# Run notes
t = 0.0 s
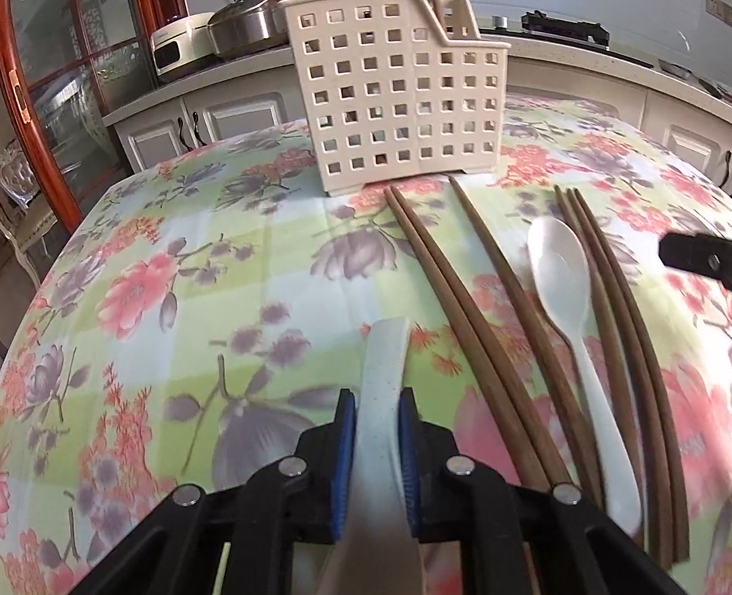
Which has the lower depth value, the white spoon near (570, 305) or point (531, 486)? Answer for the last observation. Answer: Point (531, 486)
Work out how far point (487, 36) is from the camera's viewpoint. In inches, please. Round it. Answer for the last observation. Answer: 19 inches
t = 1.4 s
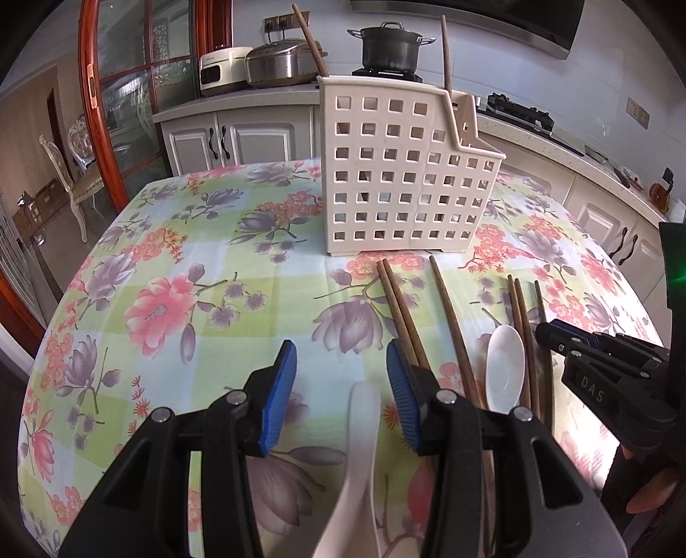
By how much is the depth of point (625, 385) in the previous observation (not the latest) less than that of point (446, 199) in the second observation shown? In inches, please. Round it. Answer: 3 inches
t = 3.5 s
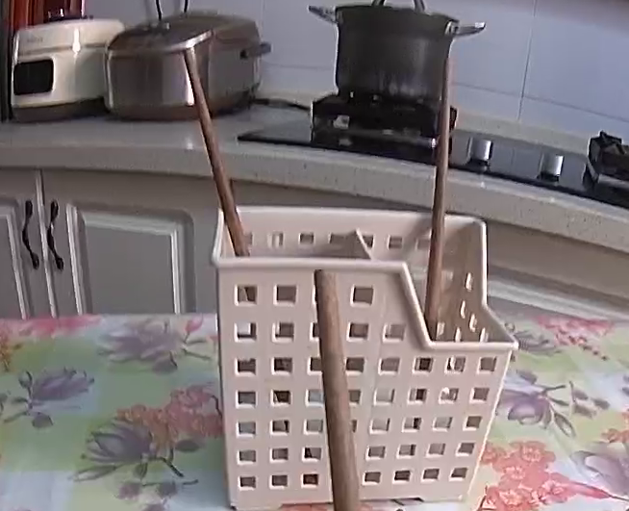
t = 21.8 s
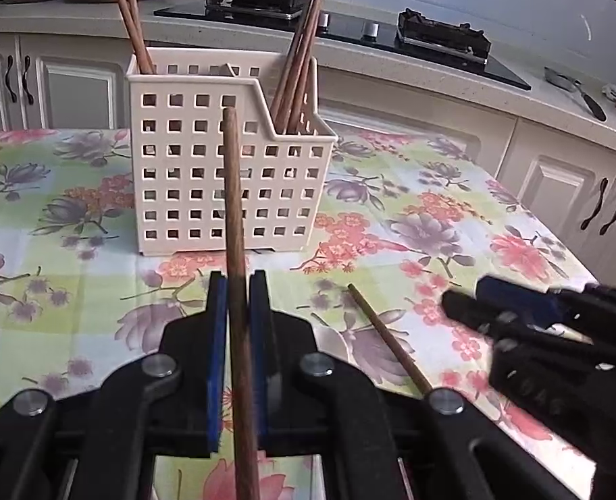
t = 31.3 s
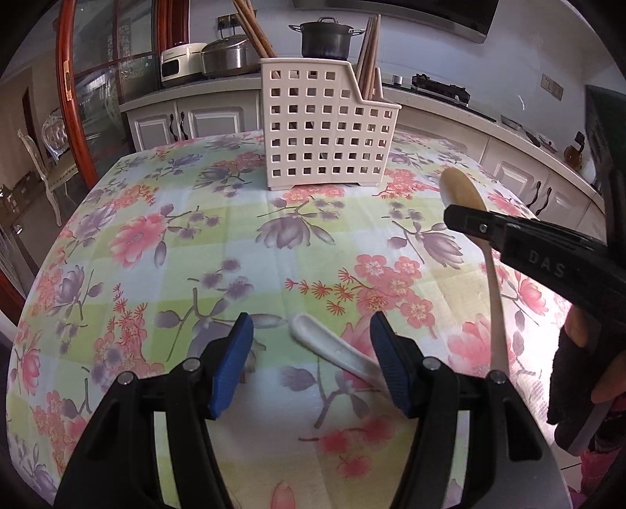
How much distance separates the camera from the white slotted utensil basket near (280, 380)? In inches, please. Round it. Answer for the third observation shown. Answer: 11 inches
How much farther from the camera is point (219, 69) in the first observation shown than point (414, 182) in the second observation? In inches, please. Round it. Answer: 19 inches
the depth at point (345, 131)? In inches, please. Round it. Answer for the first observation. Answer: 8 inches
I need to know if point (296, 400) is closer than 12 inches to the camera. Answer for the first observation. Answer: Yep
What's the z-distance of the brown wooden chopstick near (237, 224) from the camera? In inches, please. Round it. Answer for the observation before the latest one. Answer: 5 inches
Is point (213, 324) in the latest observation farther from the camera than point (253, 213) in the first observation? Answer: Nope
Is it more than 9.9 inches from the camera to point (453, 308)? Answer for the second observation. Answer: Nope
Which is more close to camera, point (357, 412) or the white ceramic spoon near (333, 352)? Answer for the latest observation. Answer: Point (357, 412)
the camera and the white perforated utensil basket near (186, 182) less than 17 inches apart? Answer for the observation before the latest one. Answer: Yep
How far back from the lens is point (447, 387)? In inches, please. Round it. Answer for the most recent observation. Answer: 2 inches
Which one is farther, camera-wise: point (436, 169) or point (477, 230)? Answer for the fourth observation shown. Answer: Point (436, 169)
